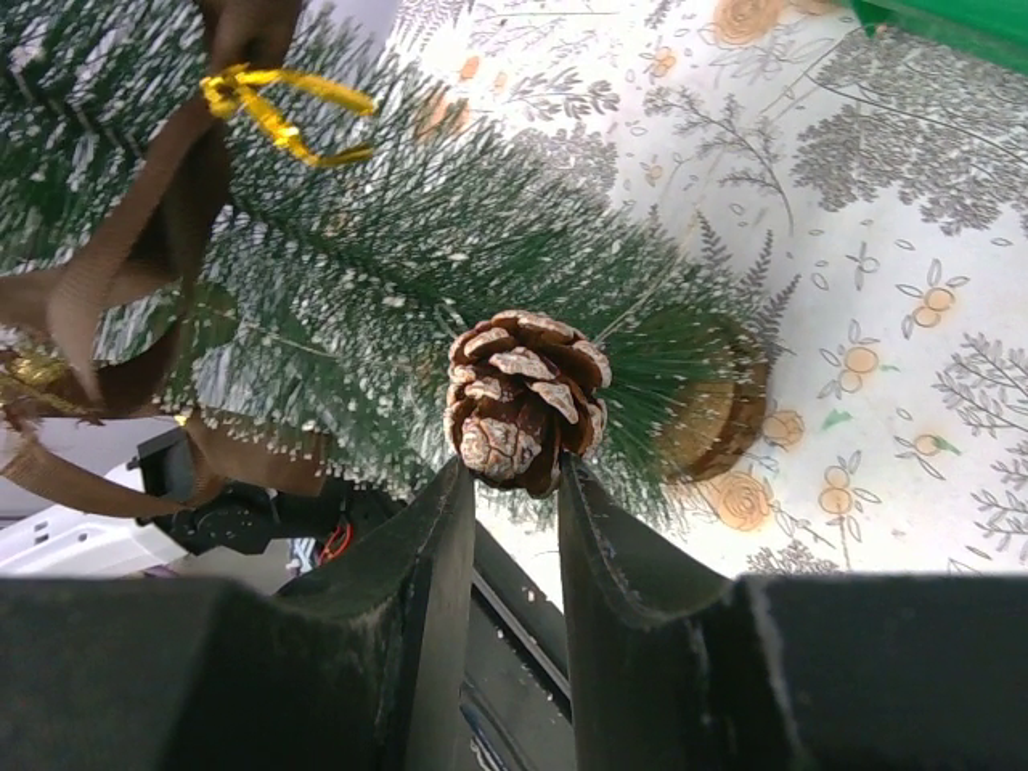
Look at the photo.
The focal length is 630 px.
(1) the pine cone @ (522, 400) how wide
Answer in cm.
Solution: Roughly 3.5 cm
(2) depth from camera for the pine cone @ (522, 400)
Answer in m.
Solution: Roughly 0.132 m
